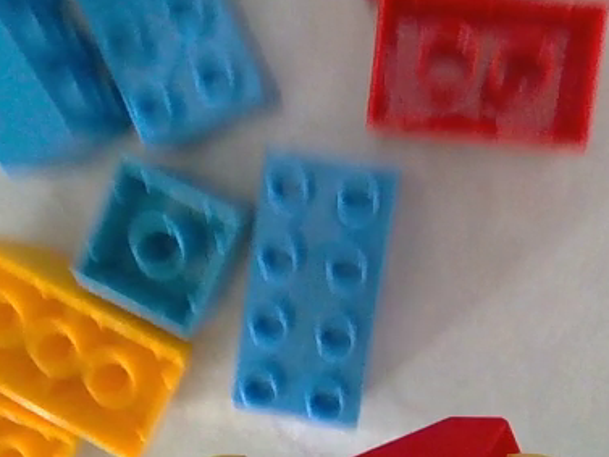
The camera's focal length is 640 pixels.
The side of the image the red lego at <482, 65> must move toward to reach the small blue square at <159, 254> is the left.
Vertical direction in the photo, the small blue square at <159, 254> to the red lego at <482, 65>: up.
